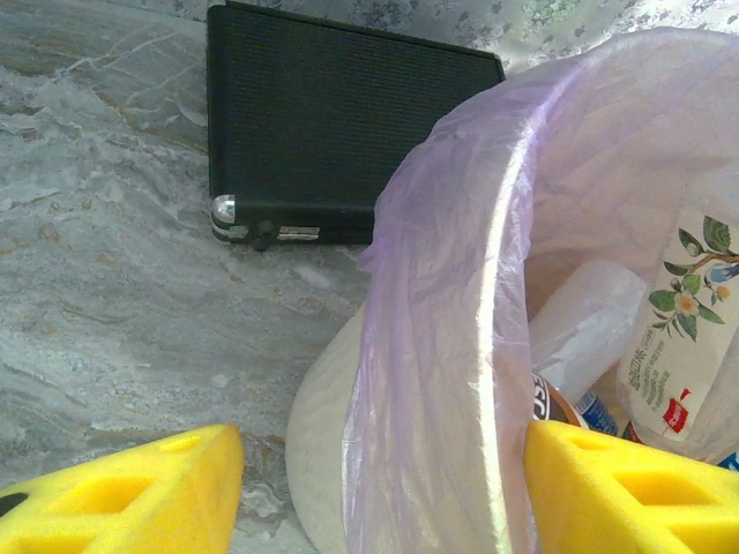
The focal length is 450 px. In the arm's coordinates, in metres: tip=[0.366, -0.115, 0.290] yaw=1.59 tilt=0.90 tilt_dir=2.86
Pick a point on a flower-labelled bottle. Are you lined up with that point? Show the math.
Flower-labelled bottle: at (678, 369)
Spot straight below the gripper: (359, 450)
Offset right in the image ~ 0.194 m
Offset up in the image ~ 0.043 m
Image right, in the arm's axes = (cos(yaw), sin(yaw)) = (cos(1.59), sin(1.59)) = (-0.019, 1.000)
Image up, in the arm's axes = (-sin(yaw), cos(yaw)) = (-1.000, -0.019)
Move = offset right * image right + offset up * image up = 0.194 * (-0.019, 1.000) + 0.043 * (-1.000, -0.019) = (-0.047, 0.193) m
Target = tip + move = (0.366, -0.115) + (-0.047, 0.193) = (0.319, 0.078) m
Length of the move = sqrt((-0.047)**2 + 0.193**2) = 0.199 m
Lined up (within 0.02 m)? 0.199 >= 0.02, so no
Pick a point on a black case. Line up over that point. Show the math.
Black case: at (321, 104)
Spot straight below the gripper: (359, 450)
Offset right in the image ~ 0.021 m, ignoring height (the point only appears left of the landing spot because of the viewpoint)
Offset up in the image ~ 0.278 m
Image right, in the arm's axes = (cos(yaw), sin(yaw)) = (cos(1.59), sin(1.59)) = (-0.019, 1.000)
Image up, in the arm's axes = (-sin(yaw), cos(yaw)) = (-1.000, -0.019)
Move = offset right * image right + offset up * image up = 0.021 * (-0.019, 1.000) + 0.278 * (-1.000, -0.019) = (-0.278, 0.016) m
Target = tip + move = (0.366, -0.115) + (-0.278, 0.016) = (0.088, -0.099) m
Length of the move = sqrt((-0.278)**2 + 0.016**2) = 0.278 m
Already lined up (within 0.02 m)? 0.278 >= 0.02, so no
